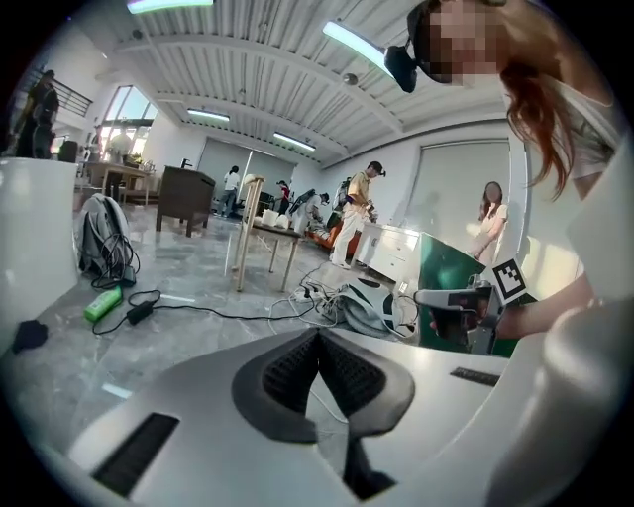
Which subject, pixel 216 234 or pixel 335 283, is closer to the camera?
pixel 335 283

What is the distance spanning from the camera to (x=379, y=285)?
0.98 meters

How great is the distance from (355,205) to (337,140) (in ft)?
9.16

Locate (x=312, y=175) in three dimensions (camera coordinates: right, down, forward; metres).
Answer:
(-0.129, -2.609, 4.558)

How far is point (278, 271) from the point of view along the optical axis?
136.5cm

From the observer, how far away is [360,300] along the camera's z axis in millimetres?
748

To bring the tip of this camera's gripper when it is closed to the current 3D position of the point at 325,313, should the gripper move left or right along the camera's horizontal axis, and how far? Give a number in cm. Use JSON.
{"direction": "right", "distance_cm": 4.8}

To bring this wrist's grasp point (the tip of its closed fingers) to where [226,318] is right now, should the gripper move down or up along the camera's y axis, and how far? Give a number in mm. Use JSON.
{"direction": "down", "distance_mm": 242}

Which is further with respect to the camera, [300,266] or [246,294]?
[300,266]

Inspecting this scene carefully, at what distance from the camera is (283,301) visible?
3.018ft

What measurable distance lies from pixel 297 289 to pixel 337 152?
4227 millimetres

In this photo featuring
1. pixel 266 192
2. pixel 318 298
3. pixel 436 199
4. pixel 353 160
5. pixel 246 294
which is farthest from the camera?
pixel 266 192

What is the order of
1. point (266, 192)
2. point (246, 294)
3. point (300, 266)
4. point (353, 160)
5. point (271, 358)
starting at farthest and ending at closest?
point (266, 192) → point (353, 160) → point (300, 266) → point (246, 294) → point (271, 358)

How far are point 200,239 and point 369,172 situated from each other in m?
2.44

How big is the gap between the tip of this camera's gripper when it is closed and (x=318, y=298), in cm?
96.2

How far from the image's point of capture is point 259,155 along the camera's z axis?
152.87 inches

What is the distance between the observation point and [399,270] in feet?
5.70

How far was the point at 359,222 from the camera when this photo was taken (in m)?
2.14

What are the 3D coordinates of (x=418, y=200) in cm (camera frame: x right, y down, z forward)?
(174.4, -94.3, 219.7)

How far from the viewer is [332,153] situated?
414.5 cm

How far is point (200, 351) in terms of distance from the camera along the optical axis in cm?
40.4

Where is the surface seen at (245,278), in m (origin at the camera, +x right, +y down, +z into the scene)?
(-0.527, 0.172, 1.043)

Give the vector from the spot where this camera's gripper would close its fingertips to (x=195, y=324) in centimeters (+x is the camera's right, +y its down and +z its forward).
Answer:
(-52.1, 24.0, 39.3)

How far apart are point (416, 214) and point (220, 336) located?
9.450 feet

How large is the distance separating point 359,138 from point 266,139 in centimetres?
266.6

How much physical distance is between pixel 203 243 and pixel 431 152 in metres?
3.75

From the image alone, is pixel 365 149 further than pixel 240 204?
No
